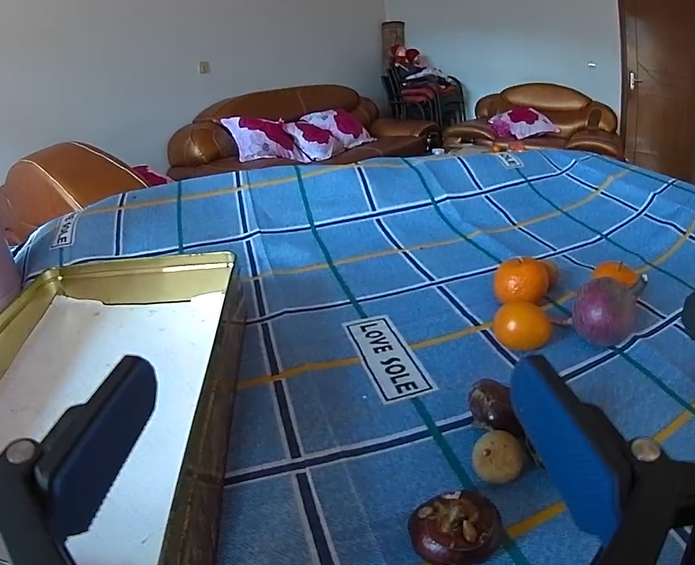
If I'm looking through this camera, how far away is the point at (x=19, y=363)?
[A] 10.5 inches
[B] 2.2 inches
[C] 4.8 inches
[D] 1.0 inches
A
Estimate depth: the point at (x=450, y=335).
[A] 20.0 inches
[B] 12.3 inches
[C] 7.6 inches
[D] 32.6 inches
B
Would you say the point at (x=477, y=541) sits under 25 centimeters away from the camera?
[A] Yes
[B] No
A
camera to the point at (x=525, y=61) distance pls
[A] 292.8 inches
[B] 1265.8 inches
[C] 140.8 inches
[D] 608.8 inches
C
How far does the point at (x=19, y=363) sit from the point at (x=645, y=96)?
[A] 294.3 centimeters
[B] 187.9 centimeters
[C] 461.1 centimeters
C
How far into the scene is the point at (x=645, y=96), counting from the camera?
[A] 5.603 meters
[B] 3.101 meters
B
